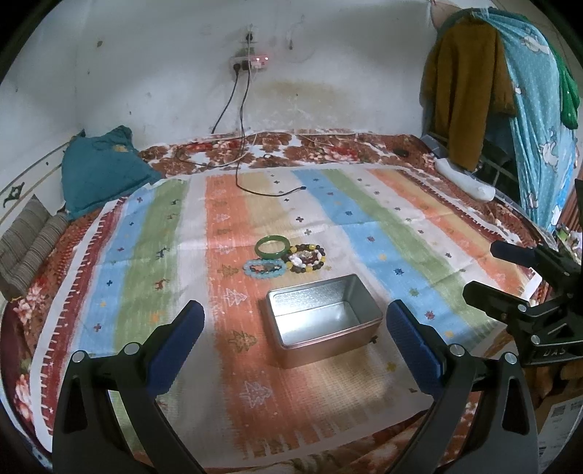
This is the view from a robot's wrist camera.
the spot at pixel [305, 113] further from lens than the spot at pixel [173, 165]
yes
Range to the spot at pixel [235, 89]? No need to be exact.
about 87 cm
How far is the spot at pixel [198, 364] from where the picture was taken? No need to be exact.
about 25 cm
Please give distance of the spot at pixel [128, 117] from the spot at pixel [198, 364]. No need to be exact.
about 117 cm
